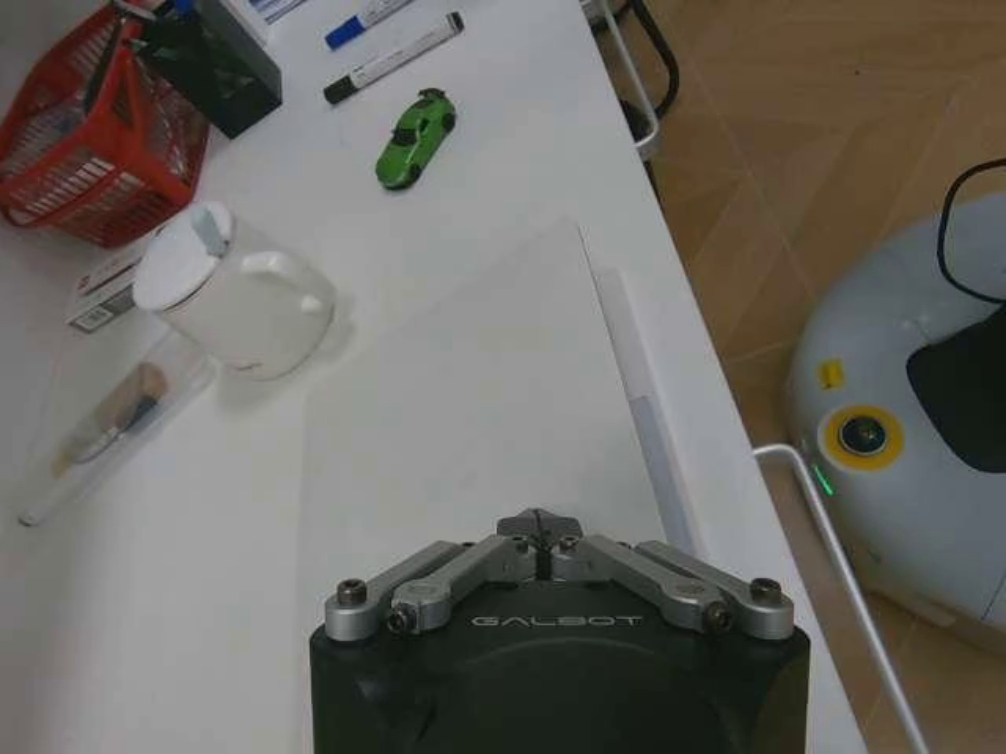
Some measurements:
What gripper opening do I need for the small green toy car?
[A] 0.034m
[B] 0.013m
[C] 0.021m
A
The length of the small green toy car is what?
[A] 0.084m
[B] 0.171m
A
